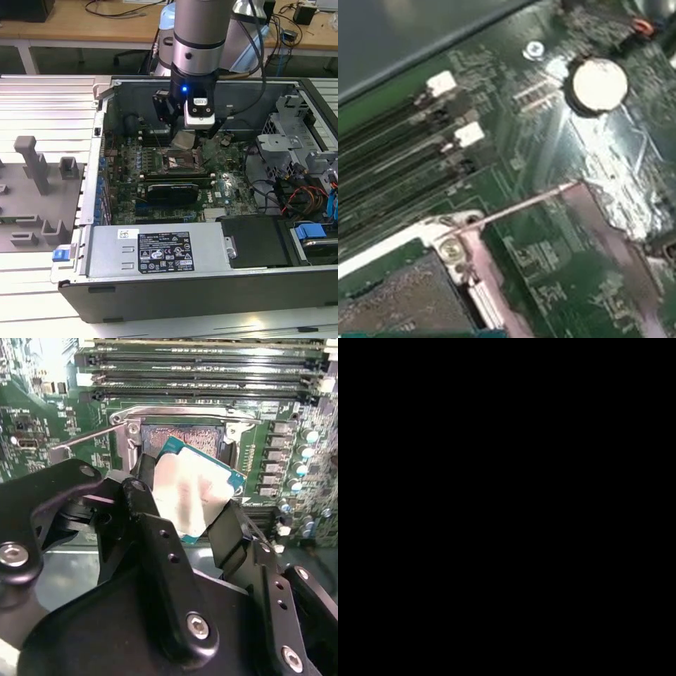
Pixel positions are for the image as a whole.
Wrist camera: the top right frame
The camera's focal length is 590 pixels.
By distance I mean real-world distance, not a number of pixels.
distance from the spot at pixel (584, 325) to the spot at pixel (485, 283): 4.3 cm
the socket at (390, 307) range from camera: 21.6 cm
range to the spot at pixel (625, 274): 23.6 cm
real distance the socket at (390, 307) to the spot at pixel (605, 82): 11.8 cm
